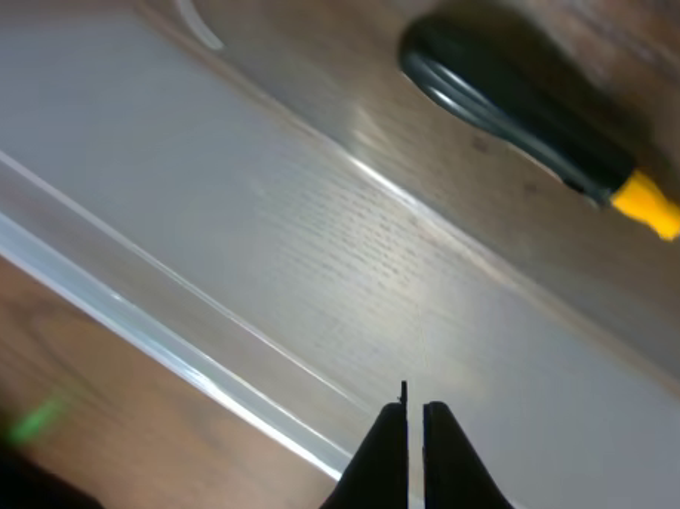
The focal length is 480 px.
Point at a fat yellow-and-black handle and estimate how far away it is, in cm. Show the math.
Position in the image: (455, 67)
Edge pixels: (407, 31), (679, 235)
Apparent size = sqrt((679 - 407)^2 + (235 - 31)^2) = 340 px
Physical size: about 10.7 cm
Depth = focal length * physical size / apparent size = 480 * 10.7 / 340 = 15.1 cm
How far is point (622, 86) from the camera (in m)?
0.143
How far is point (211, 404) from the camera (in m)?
0.262
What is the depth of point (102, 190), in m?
0.215
